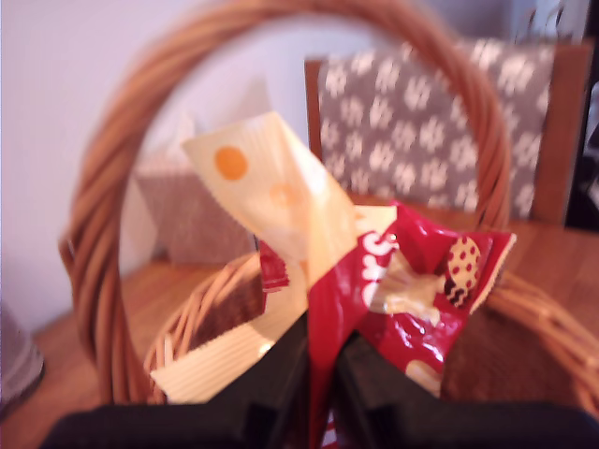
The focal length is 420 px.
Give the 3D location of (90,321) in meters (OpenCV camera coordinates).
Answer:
(-0.067, 0.028, 0.132)

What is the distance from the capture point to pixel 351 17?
0.14m

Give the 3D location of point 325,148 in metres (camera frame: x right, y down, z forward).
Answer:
(0.026, -0.110, 0.570)

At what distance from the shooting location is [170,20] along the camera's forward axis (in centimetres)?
46.4

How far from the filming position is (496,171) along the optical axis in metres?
0.18

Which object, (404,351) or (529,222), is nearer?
(404,351)

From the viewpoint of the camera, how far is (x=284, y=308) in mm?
129

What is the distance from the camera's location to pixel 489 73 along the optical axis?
15.69 inches

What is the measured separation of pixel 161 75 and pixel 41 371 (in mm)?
362

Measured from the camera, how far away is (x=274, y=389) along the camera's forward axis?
3.28 inches

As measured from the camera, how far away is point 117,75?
439mm

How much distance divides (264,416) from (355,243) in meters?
0.05

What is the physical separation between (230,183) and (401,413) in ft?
0.24

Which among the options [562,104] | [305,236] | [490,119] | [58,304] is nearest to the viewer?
[305,236]

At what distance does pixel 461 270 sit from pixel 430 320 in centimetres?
2.2

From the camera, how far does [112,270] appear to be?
5.13 inches

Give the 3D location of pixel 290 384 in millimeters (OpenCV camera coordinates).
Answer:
(-3, 31, 86)

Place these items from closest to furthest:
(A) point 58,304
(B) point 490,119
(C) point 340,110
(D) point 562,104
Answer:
(B) point 490,119, (D) point 562,104, (A) point 58,304, (C) point 340,110

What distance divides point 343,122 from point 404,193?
0.12 meters

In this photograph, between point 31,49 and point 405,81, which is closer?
point 31,49

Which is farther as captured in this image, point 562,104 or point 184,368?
point 562,104

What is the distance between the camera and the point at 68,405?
0.34 metres

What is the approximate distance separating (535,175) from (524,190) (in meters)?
0.02
